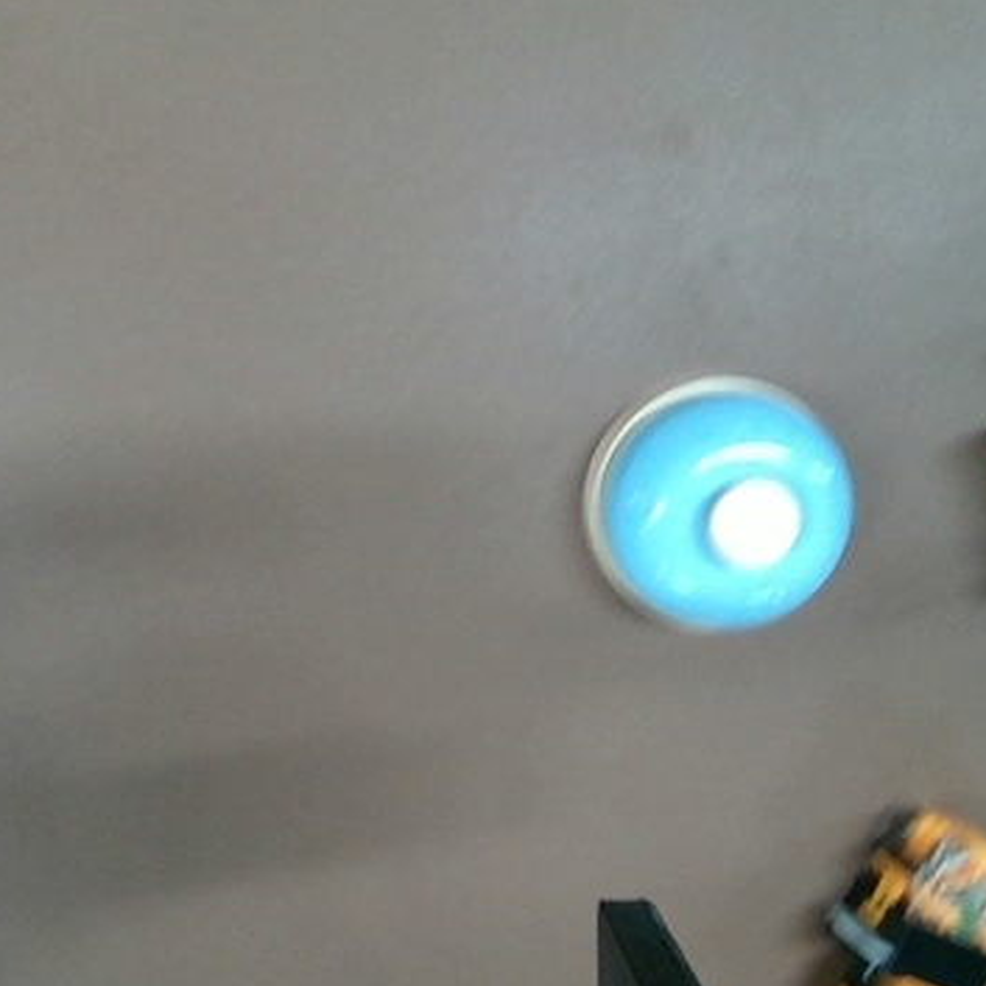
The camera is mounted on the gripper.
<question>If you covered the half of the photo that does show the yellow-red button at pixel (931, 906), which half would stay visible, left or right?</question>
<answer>Left.</answer>
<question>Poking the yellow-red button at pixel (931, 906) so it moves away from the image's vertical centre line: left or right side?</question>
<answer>Left.</answer>
